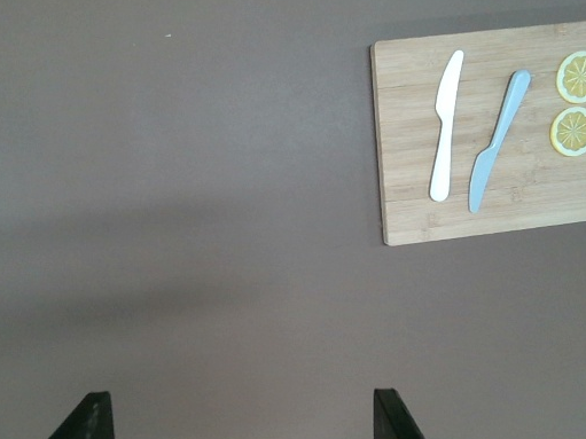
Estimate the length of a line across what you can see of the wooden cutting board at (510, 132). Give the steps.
True size: about 23.5 cm
Endpoints: (500, 30), (520, 228)
Size in the image = sqrt((520 - 500)^2 + (228 - 30)^2) = 199 px
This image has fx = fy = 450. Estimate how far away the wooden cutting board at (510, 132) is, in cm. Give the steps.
Distance from the camera = focal length * true size / size in the image = 450 * 23.5 / 199 = 53.1 cm
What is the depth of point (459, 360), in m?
0.589
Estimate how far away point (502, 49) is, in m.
0.509
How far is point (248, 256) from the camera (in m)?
0.542
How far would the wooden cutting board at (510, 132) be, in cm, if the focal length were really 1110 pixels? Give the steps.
Distance from the camera = focal length * true size / size in the image = 1110 * 23.5 / 199 = 131.1 cm
